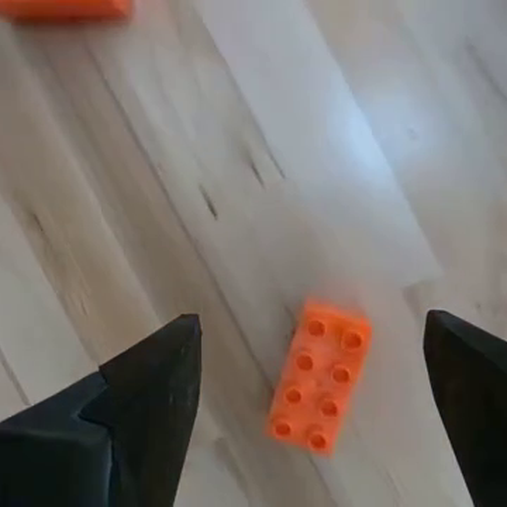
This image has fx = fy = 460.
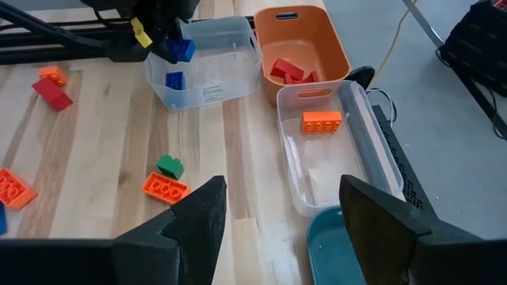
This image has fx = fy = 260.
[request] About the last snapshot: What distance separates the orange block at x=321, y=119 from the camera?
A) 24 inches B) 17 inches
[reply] B)
